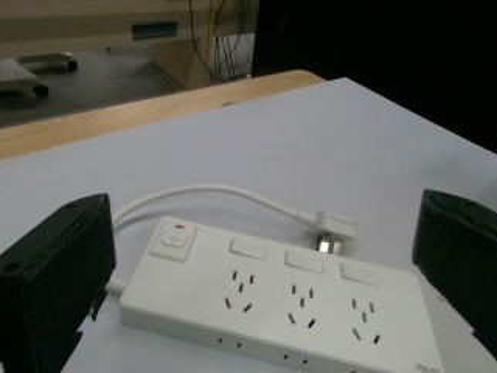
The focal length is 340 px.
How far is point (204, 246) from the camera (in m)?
0.263
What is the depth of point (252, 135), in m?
0.439
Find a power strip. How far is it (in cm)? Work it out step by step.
Position in the image: (286, 305)
Edge pixels: (135, 269), (433, 339)
Size in the image = sqrt((433 - 135)^2 + (339 - 269)^2) = 306 px
True size: about 21.1 cm
Distance = focal length * true size / size in the image = 340 * 21.1 / 306 = 23.4 cm
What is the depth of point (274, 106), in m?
0.510
